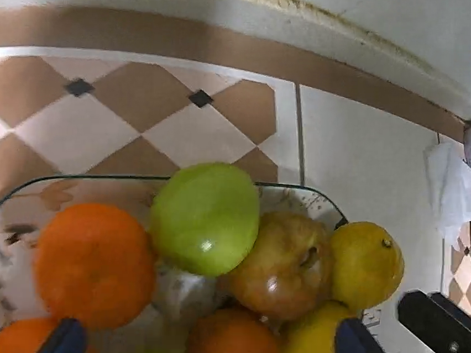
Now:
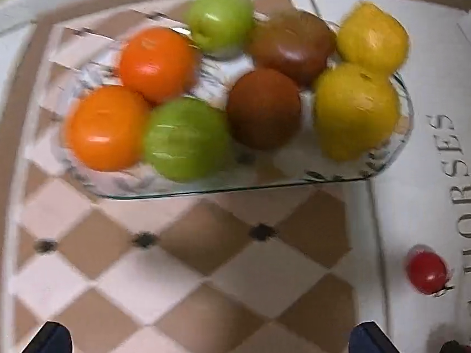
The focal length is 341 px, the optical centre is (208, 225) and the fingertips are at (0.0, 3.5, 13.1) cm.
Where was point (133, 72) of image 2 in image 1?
[72, 295]
